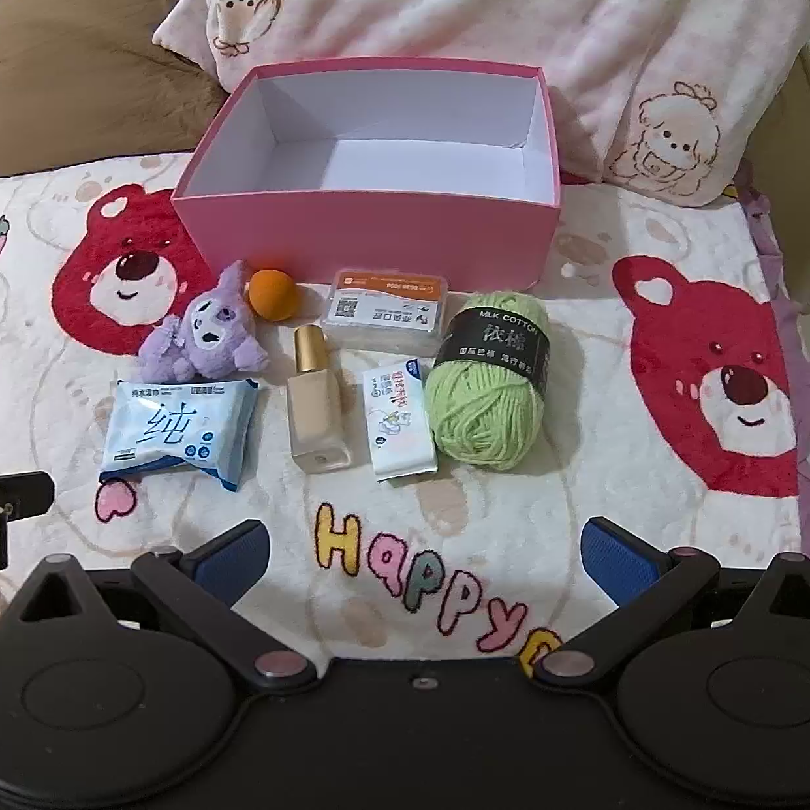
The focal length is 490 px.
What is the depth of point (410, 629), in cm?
28.8
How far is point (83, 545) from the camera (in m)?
0.295
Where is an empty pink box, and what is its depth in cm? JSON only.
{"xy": [365, 236], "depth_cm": 34.0}
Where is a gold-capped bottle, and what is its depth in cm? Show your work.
Location: (315, 406)
Edges: (287, 403), (340, 394)
Apparent size = √((340 - 287)² + (403 - 394)²) = 54 px
Actual size ≈ 3.9 cm
Depth = focal length × actual size / apparent size = 490 × 3.9 / 54 = 35.4 cm
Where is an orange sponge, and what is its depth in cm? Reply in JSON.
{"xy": [270, 294], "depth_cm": 36.4}
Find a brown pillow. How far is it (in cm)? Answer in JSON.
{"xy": [78, 73], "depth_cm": 39.8}
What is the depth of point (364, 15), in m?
0.364
